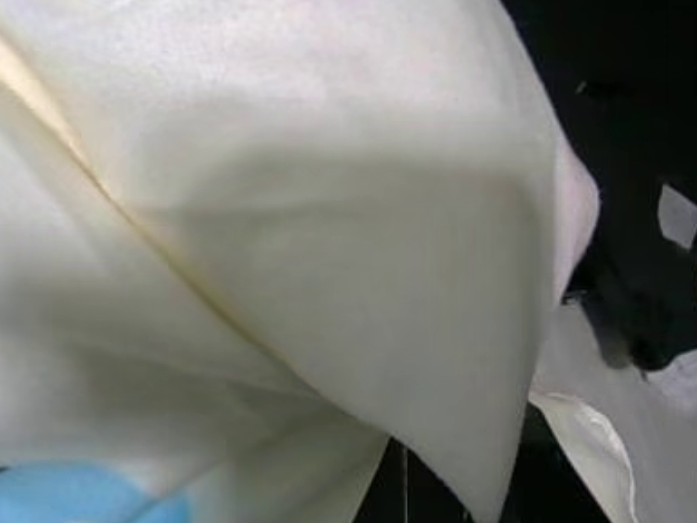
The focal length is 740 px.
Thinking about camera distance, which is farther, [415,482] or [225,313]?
[225,313]

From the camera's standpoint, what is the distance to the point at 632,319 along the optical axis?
657 mm

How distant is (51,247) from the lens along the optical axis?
3.52 inches

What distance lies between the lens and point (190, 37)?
84 millimetres

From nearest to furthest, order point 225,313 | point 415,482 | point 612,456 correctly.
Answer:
point 415,482
point 225,313
point 612,456

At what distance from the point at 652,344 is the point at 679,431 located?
18.4 cm

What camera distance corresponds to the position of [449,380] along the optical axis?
7.2 centimetres

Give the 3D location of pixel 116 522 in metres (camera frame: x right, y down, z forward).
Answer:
(-0.032, 0.037, 0.105)

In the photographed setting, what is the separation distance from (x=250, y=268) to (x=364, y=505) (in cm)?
3.1

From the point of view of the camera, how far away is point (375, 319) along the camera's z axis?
7.8cm

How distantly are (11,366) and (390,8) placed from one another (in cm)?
6.3

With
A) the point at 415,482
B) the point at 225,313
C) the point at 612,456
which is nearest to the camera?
the point at 415,482

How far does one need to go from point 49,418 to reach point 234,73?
52 mm

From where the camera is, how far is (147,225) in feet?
0.299

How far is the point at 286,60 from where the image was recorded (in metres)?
0.082

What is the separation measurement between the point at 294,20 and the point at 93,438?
62mm

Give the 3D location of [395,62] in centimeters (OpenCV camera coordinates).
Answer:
(0.5, -2.1, 8.0)

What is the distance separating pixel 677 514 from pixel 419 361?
30.83 inches

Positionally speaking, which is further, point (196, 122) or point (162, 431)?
point (162, 431)

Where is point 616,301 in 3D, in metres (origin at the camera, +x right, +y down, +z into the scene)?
(0.246, 0.038, 0.670)

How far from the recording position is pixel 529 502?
7.2cm

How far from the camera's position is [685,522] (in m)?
0.735

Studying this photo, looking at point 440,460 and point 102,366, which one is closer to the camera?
point 440,460
